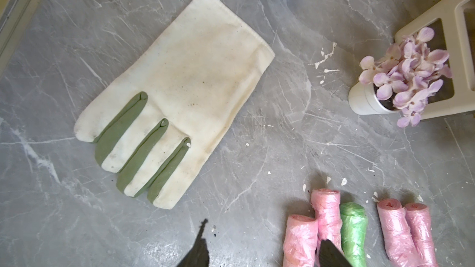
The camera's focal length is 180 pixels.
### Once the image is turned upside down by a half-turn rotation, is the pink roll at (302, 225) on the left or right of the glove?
left

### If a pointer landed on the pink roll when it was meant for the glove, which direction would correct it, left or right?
left

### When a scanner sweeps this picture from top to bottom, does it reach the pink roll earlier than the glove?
no

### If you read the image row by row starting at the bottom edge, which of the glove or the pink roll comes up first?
the pink roll

